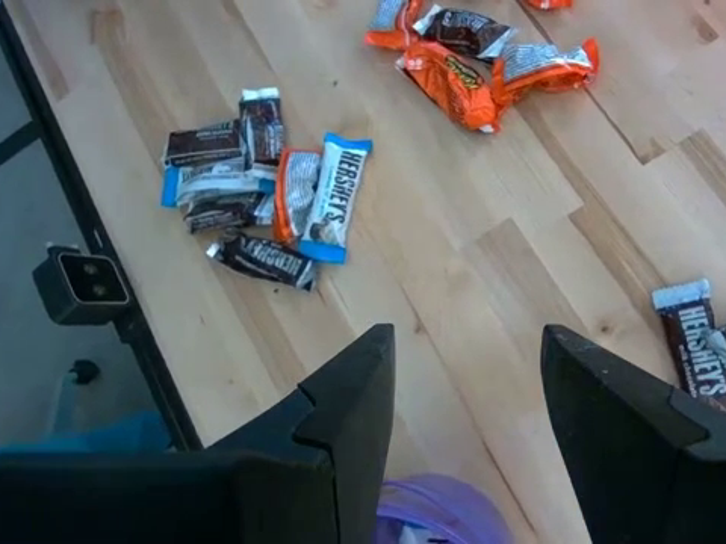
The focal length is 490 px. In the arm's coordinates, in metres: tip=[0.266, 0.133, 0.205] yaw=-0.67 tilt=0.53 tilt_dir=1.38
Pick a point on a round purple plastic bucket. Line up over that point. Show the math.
Round purple plastic bucket: pixel (404, 508)
Where the gripper would land: (540, 333)
Gap right in the picture ≈ -0.057 m
Gap up in the picture ≈ -0.078 m
Picture right, in the arm's axes = (cos(yaw), sin(yaw)) = (cos(-0.67), sin(-0.67)) = (0.784, -0.621)
Picture up, in the arm's axes = (-sin(yaw), cos(yaw)) = (0.621, 0.784)
Move = gap right × picture right + gap up × picture up = -0.057 × (0.784, -0.621) + (-0.078) × (0.621, 0.784) = (-0.093, -0.026) m
Target = tip + move = (0.266, 0.133) + (-0.093, -0.026) = (0.173, 0.107) m
Distance to move = √((-0.093)² + (-0.026)²) = 0.097 m
Lined up to begin with (within 0.02 m)? 0.097 ≥ 0.02, so no
